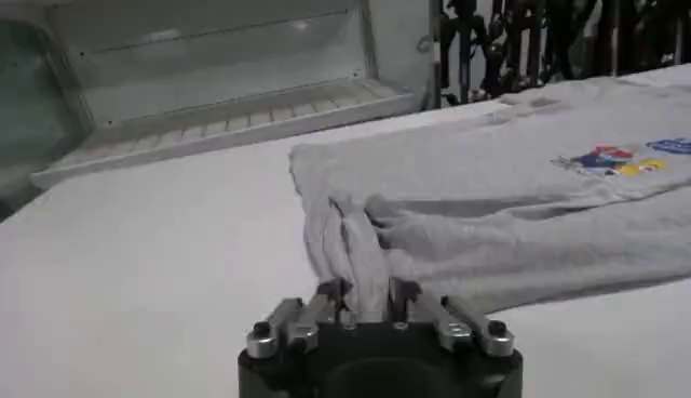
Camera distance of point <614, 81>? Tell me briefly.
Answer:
About 56.6 cm from the camera.
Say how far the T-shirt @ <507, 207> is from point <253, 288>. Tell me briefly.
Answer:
Around 21.4 cm, point to point.
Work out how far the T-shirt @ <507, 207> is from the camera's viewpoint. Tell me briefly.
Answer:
Around 29.7 cm.
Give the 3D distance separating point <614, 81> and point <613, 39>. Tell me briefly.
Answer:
Roughly 76.3 cm.
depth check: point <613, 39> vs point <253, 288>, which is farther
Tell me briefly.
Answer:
Point <613, 39> sits farther back.
